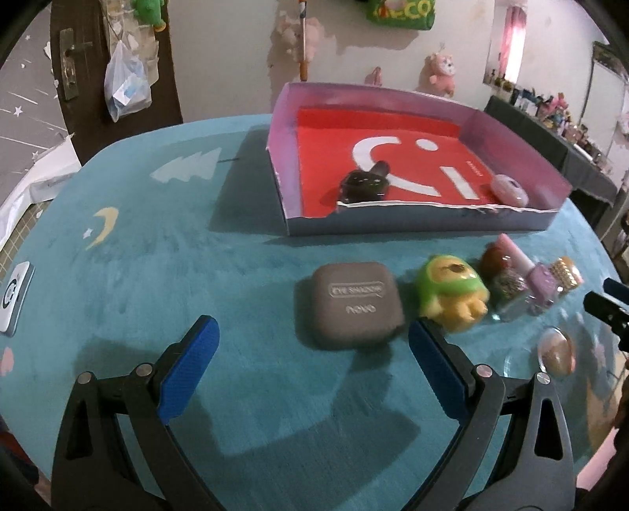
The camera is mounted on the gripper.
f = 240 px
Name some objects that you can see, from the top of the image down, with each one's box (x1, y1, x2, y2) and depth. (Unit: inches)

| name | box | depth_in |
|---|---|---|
| pink plush toy | [429, 53, 456, 97] | 33.1 |
| pink cardboard box | [267, 83, 572, 235] | 10.0 |
| black plastic object | [340, 161, 390, 204] | 6.9 |
| pink computer mouse | [490, 175, 529, 208] | 7.7 |
| yellow green toy figure | [416, 255, 489, 333] | 4.3 |
| small glass bottle | [490, 268, 533, 322] | 4.6 |

